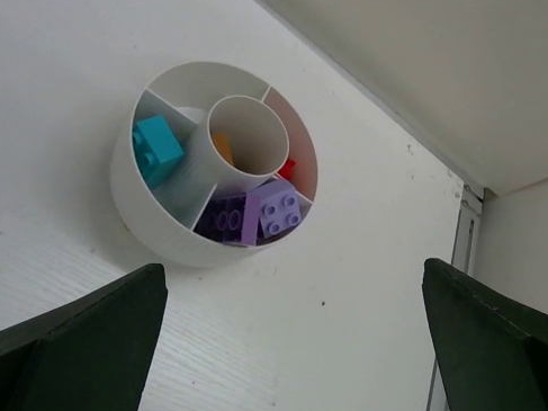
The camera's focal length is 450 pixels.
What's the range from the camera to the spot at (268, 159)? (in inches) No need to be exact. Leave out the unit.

13

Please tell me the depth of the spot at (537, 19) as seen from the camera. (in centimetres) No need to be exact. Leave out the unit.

46

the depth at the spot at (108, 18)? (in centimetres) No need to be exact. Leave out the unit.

42

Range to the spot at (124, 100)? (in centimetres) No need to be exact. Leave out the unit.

40

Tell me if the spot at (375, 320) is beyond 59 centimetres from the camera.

no

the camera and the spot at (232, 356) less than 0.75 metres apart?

yes

